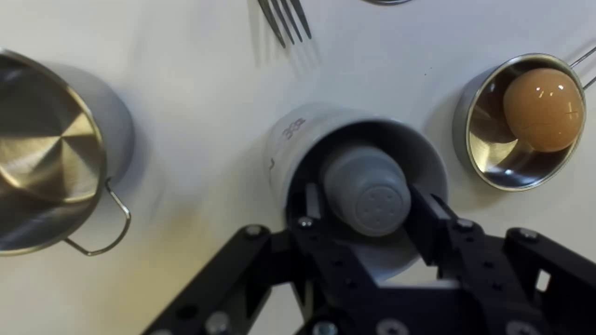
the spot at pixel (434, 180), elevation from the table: 81mm
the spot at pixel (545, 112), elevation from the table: 33mm
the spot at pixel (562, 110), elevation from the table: 36mm
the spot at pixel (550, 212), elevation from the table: 0mm
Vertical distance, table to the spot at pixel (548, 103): 33mm
